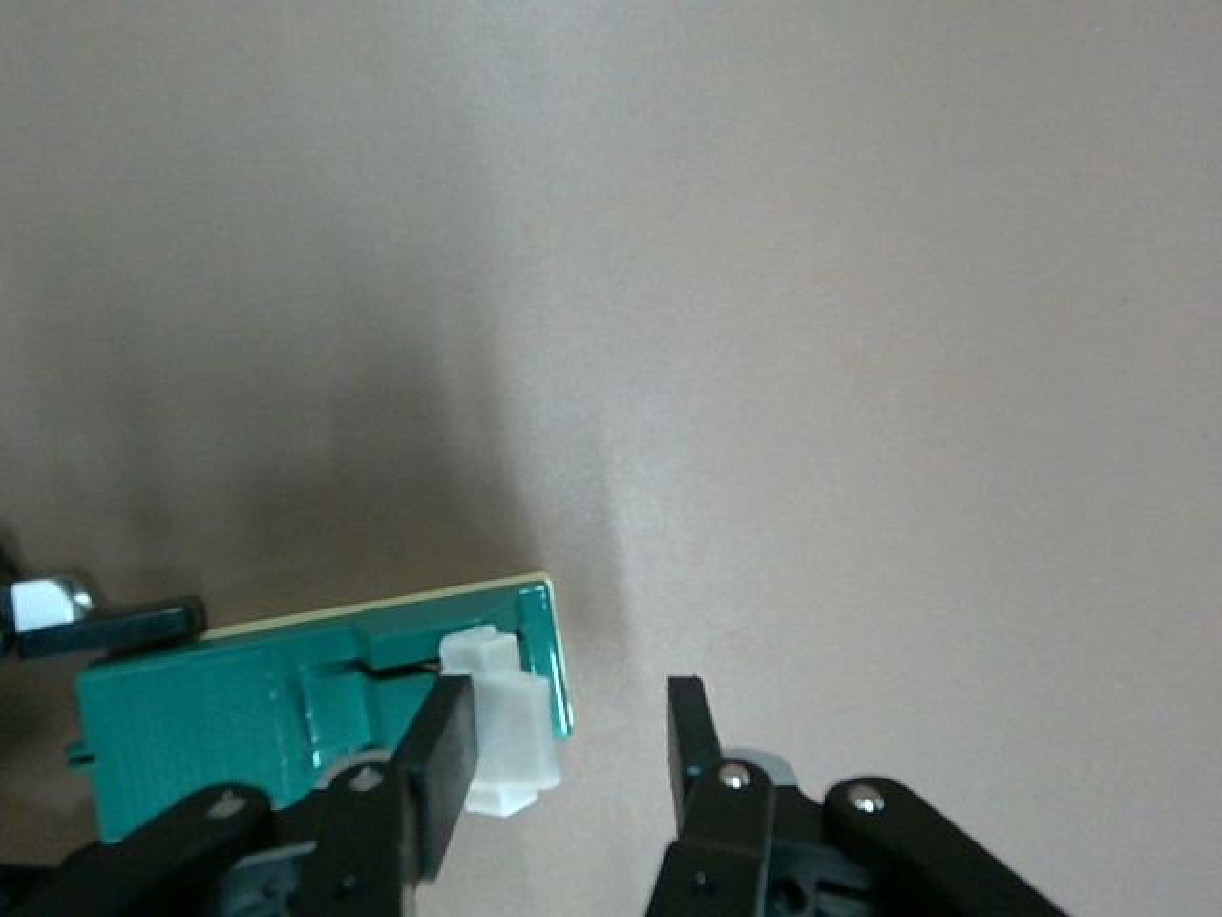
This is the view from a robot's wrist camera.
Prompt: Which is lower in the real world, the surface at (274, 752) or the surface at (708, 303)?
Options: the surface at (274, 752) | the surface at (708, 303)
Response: the surface at (708, 303)

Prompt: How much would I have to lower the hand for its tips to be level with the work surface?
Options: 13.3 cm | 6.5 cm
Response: 6.5 cm

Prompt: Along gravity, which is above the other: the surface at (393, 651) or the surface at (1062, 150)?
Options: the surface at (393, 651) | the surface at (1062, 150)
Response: the surface at (393, 651)

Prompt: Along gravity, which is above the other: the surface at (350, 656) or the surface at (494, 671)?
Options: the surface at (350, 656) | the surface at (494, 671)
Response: the surface at (494, 671)

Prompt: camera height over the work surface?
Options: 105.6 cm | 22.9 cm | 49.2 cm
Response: 22.9 cm

